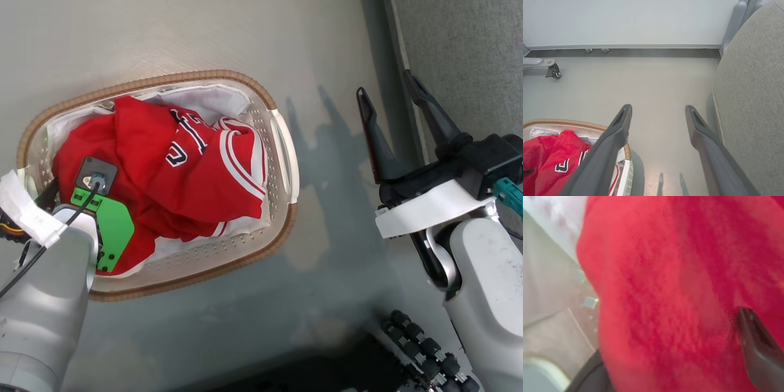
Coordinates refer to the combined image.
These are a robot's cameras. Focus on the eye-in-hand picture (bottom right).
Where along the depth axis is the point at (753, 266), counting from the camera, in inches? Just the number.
3.2
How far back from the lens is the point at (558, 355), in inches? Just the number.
3.8
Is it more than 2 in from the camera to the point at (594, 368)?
yes
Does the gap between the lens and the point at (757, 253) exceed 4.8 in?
no
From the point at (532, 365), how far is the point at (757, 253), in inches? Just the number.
3.4
